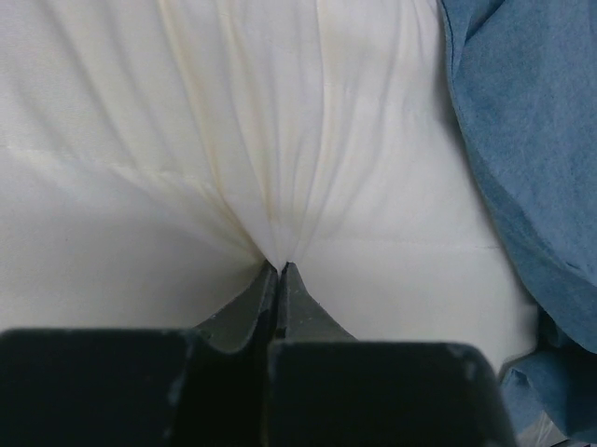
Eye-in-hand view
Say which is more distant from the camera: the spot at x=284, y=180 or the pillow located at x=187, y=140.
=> It's the spot at x=284, y=180.
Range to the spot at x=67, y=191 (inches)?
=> Around 4.6 in.
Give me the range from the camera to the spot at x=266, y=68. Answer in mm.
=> That's 142 mm.
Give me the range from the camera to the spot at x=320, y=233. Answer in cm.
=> Maybe 16.4 cm.
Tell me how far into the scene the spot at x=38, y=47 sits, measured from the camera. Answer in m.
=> About 0.109 m from the camera.
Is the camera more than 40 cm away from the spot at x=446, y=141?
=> no
